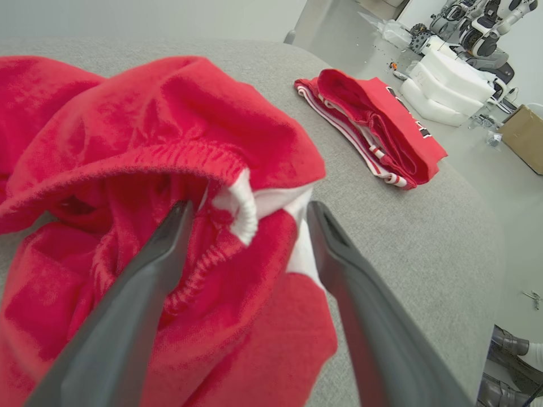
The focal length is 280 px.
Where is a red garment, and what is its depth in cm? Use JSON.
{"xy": [24, 137], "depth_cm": 12.1}
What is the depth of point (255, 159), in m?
0.101
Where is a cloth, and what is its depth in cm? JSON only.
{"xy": [358, 103], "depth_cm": 30.6}
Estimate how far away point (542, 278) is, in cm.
107.8
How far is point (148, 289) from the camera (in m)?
0.070
